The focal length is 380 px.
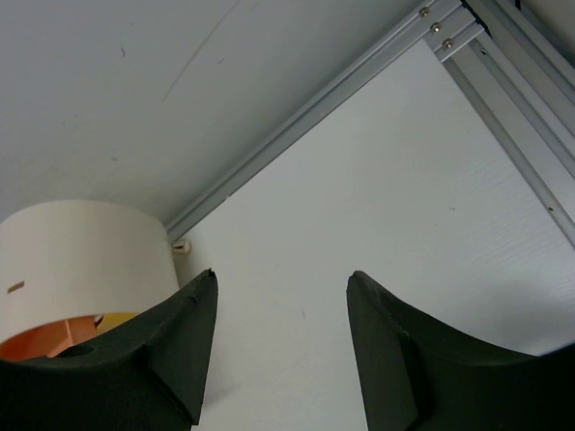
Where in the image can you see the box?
(70,257)

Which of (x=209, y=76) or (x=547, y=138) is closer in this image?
(x=547, y=138)

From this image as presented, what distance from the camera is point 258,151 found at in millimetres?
580

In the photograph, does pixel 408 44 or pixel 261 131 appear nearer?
pixel 408 44

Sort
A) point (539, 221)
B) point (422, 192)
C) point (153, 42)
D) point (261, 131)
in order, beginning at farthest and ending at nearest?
point (261, 131)
point (153, 42)
point (422, 192)
point (539, 221)

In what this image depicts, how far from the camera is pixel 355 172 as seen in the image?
449mm

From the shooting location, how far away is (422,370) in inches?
2.68

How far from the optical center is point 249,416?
18.72 inches

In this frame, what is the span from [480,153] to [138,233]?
0.427 metres

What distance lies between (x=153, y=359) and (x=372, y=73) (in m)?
0.463

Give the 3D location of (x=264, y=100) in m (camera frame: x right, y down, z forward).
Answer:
(-0.032, -0.160, 0.533)

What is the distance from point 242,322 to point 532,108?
0.416 metres

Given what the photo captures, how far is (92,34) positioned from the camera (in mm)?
399

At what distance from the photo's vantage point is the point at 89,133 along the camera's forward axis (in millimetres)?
505

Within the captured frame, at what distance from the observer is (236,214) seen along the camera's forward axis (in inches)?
22.43

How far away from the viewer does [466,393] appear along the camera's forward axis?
5.2cm

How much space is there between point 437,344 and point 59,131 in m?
0.544

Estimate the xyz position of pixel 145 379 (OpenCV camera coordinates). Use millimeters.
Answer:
(-27, 31, 71)
